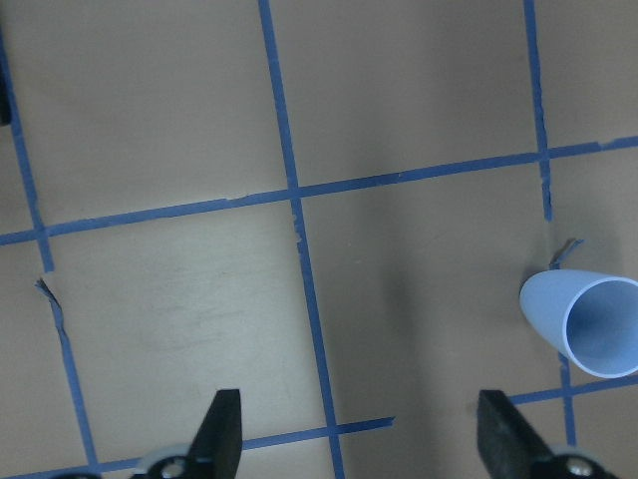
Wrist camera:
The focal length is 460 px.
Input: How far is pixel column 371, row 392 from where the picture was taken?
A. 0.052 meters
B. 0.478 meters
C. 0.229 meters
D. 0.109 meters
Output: B
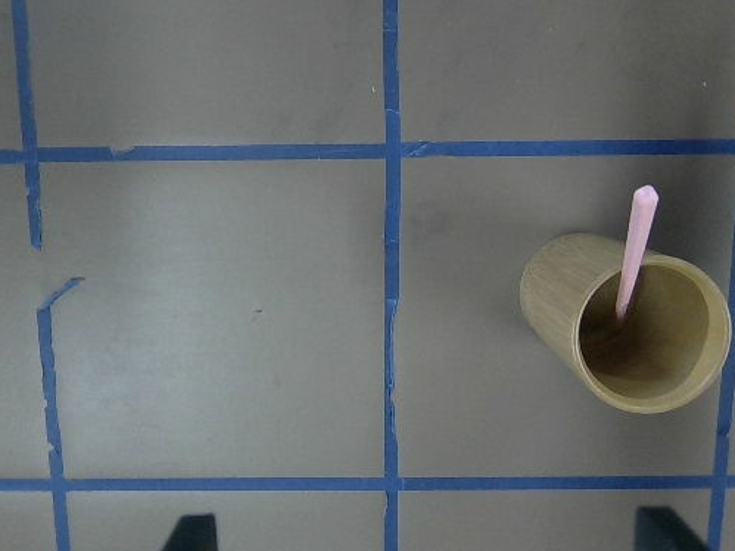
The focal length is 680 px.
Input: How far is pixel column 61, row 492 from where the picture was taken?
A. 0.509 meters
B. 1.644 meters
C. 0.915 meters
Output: A
